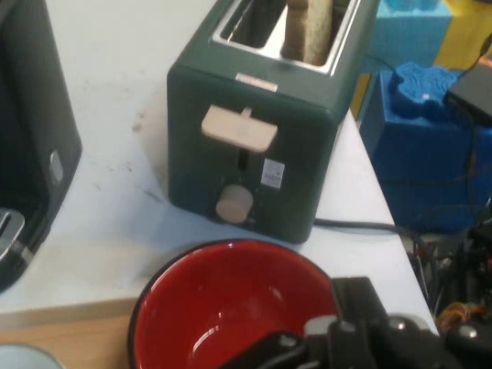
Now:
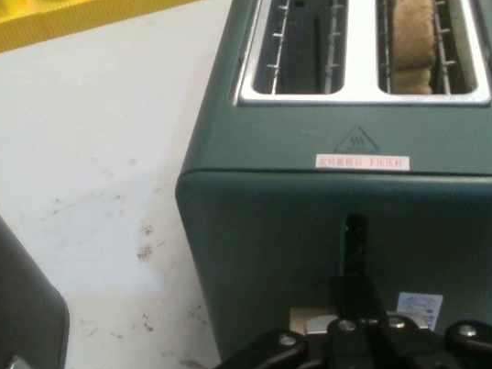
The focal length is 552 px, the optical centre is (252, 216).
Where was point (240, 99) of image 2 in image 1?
[211, 39]
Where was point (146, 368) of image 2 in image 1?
[122, 189]
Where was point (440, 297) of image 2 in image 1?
[283, 166]
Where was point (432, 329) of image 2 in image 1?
[280, 186]
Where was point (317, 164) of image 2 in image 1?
[236, 77]
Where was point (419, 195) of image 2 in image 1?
[276, 103]
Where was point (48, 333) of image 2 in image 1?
[70, 151]
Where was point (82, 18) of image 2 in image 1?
out of view
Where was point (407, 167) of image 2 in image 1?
[275, 90]
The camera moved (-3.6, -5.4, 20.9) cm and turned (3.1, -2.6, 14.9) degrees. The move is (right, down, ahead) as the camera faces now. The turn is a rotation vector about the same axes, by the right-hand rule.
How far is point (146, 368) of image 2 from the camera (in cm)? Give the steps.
In image 1: (122, 189)
Lens distortion: small
Corrected for the turn = (122, 189) rotated by (-3.1, 2.6, -14.9) degrees = (149, 249)
Shift in y = 249 - 368 = -119 px
Pixels from centre = 249 - 216 = 33 px
Depth = (focal length · move down - pixels from centre · move ahead) / shift = (552 · (-5.4) - 33 · 20.9) / (-119) = (-2980.8 - 689.7) / (-119) = -3670.5 / (-119) = 30.8 cm
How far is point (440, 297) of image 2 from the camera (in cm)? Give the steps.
In image 1: (283, 166)
Lens distortion: small
Corrected for the turn = (283, 166) rotated by (-3.1, 2.6, -14.9) degrees = (298, 186)
Shift in x = 298 - 440 = -142 px
Pixels from centre = 298 - 252 = 46 px
Depth = (focal length · move right - pixels from centre · move ahead) / shift = (552 · (-3.6) - 46 · 20.9) / (-142) = (-1987.2 - 961.4) / (-142) = -2948.6 / (-142) = 20.8 cm
